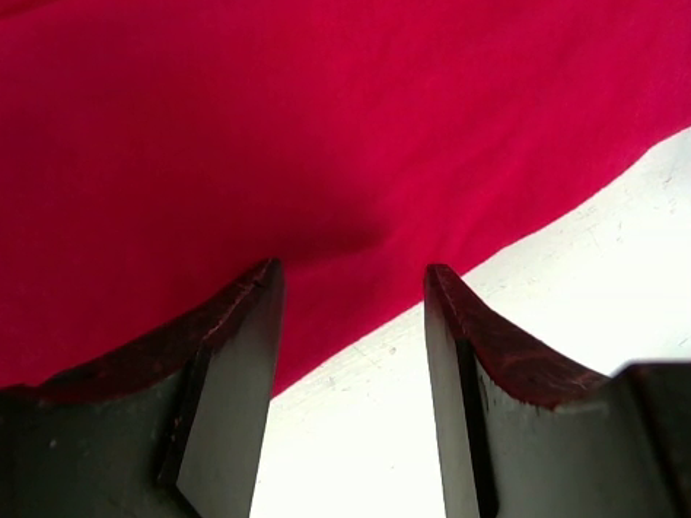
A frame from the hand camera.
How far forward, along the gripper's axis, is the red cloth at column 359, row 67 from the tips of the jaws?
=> Roughly 0.030 metres.
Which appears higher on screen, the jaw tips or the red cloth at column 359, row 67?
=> The red cloth at column 359, row 67.
